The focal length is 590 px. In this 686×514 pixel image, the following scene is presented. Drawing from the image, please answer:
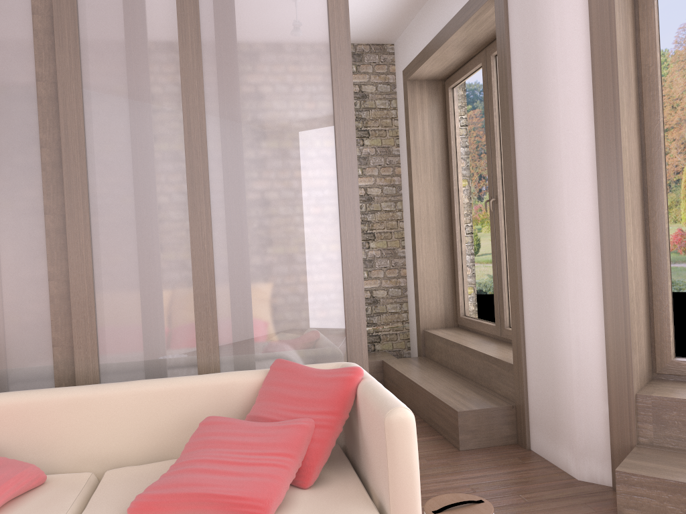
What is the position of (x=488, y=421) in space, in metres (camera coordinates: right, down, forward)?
(0.88, 1.00, 3.62)

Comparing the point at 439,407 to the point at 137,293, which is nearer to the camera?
the point at 137,293

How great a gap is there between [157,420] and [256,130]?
1.36 m

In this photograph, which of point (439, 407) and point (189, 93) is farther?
point (439, 407)

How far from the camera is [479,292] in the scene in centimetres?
496

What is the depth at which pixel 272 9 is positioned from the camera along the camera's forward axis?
2788mm

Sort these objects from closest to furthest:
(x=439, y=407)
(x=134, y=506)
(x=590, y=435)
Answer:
(x=134, y=506) → (x=590, y=435) → (x=439, y=407)

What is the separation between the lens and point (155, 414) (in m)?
2.44

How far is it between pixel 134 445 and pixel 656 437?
2375 millimetres

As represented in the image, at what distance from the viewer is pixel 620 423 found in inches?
114

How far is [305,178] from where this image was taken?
9.24 ft

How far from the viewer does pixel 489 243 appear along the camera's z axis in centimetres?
473

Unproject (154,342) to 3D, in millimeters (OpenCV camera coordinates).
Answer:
(-869, 393, 2737)

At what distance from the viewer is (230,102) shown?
275 cm

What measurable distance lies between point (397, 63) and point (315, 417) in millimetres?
4372

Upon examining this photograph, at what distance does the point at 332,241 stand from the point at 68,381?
137 cm

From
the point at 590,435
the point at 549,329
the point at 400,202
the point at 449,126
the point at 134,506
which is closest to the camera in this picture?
the point at 134,506

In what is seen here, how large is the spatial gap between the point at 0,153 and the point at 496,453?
305 centimetres

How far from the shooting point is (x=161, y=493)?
189 cm

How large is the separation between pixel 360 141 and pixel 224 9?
10.2ft

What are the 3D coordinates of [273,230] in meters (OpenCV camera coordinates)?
(-0.33, -0.12, 2.79)

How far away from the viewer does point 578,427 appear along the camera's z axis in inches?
120

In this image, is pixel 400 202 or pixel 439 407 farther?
pixel 400 202
